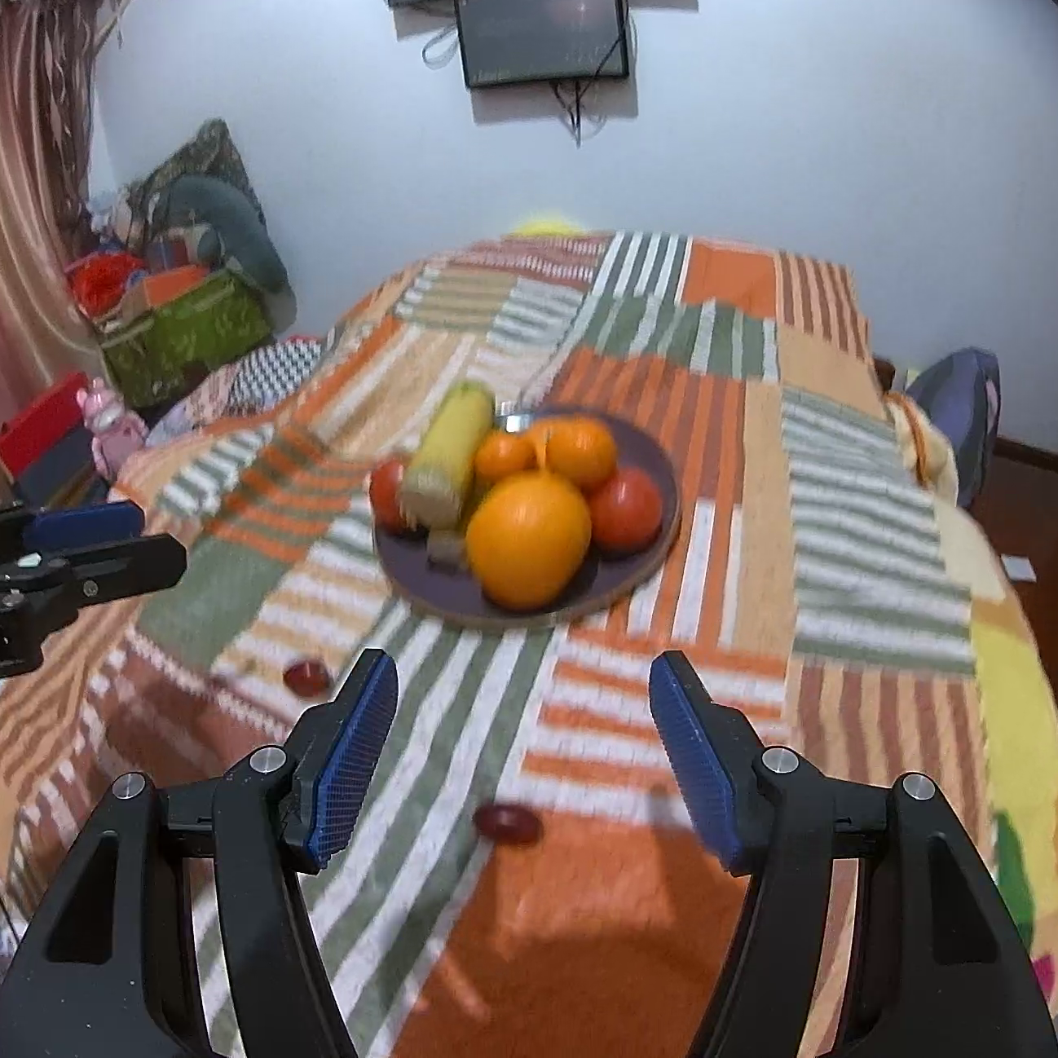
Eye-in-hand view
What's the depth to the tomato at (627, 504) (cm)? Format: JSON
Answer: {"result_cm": 26.1}
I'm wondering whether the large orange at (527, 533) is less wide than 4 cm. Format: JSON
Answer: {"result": false}
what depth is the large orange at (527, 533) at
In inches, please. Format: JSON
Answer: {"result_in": 9.2}
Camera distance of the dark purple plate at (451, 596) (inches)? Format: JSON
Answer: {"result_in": 11.0}
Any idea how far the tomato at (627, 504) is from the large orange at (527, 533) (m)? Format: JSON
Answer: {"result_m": 0.061}
